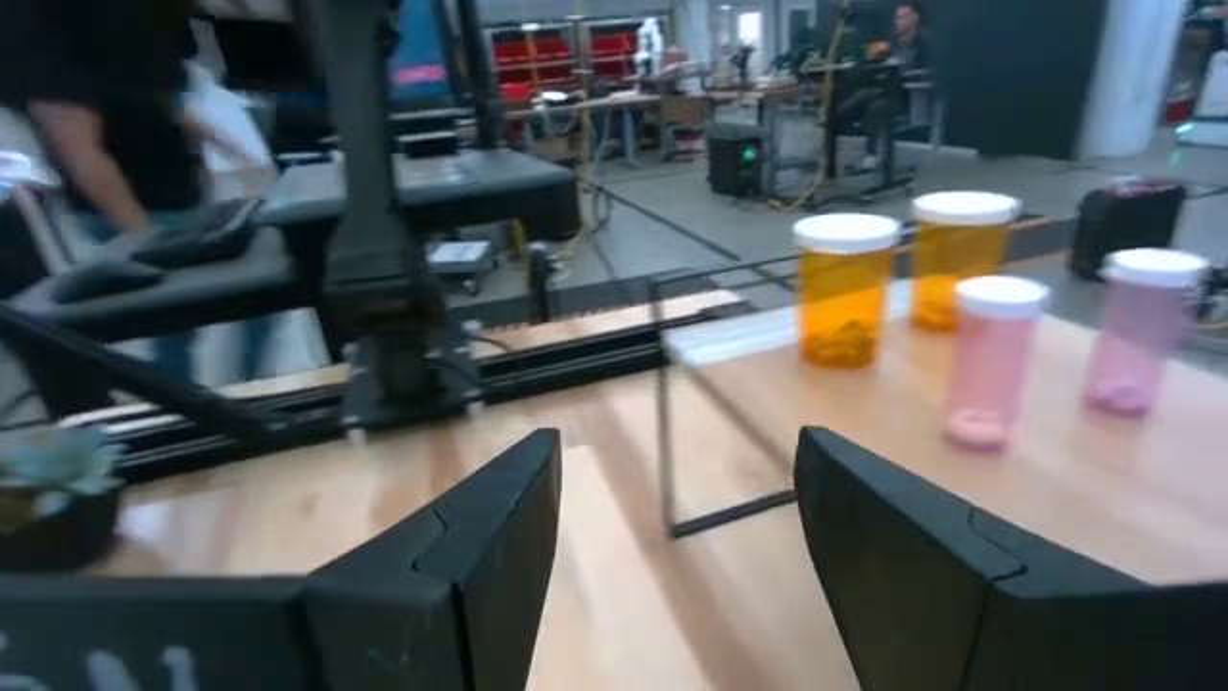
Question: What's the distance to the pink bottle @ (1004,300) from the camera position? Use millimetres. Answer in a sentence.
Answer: From where the picture was taken, the pink bottle @ (1004,300) is about 209 mm away.

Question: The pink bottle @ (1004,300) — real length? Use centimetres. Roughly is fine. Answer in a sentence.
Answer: In real life, the pink bottle @ (1004,300) is about 6 cm long.

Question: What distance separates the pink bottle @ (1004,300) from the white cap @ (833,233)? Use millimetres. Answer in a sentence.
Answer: distance from the pink bottle @ (1004,300) to the white cap @ (833,233) is roughly 89 mm

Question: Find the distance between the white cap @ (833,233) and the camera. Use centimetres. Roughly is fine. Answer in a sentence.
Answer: Along the camera's viewing axis, the white cap @ (833,233) is 28 cm out.

